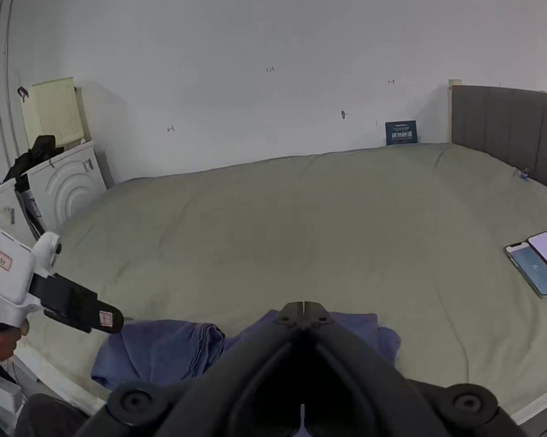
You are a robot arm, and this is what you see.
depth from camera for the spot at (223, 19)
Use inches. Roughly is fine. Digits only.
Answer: 37
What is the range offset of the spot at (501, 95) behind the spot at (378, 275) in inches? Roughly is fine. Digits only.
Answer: 5
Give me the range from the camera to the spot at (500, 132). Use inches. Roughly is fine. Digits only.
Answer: 22
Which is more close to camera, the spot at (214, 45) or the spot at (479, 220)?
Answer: spot at (479, 220)
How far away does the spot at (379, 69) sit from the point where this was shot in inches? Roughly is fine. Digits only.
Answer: 38
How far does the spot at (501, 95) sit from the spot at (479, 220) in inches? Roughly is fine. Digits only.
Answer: 22
